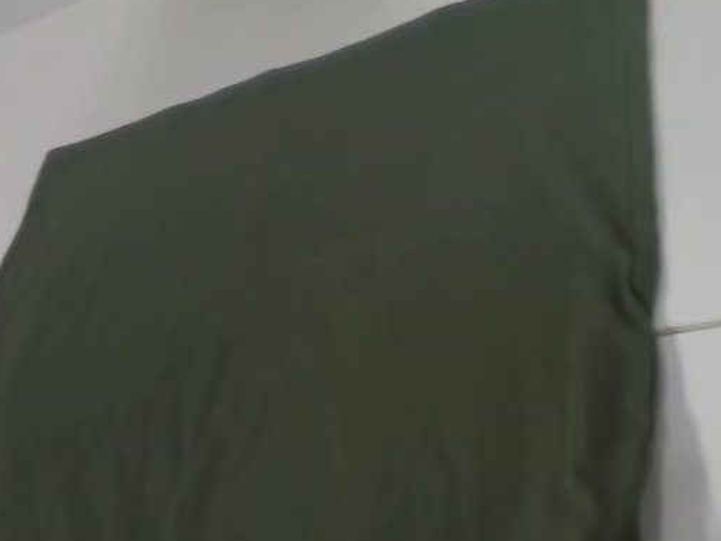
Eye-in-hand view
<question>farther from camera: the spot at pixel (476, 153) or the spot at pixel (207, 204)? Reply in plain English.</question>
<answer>When the spot at pixel (476, 153) and the spot at pixel (207, 204) are compared by camera distance, the farther is the spot at pixel (207, 204).</answer>
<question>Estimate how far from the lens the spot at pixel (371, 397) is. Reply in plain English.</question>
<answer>The spot at pixel (371, 397) appears at a camera distance of 0.435 m.</answer>
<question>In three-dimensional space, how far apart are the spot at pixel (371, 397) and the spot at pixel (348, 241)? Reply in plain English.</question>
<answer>The actual distance between the spot at pixel (371, 397) and the spot at pixel (348, 241) is close to 0.122 m.</answer>
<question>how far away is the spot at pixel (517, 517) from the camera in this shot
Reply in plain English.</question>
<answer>The range from the camera to the spot at pixel (517, 517) is 0.352 m.</answer>
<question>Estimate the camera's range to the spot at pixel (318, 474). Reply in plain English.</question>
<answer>Relative to the camera, the spot at pixel (318, 474) sits at a depth of 0.421 m.</answer>
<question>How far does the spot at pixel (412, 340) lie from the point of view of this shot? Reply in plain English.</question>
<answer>The spot at pixel (412, 340) lies at roughly 0.445 m from the camera.</answer>
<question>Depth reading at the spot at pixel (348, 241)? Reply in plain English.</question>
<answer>The depth of the spot at pixel (348, 241) is 0.523 m.</answer>
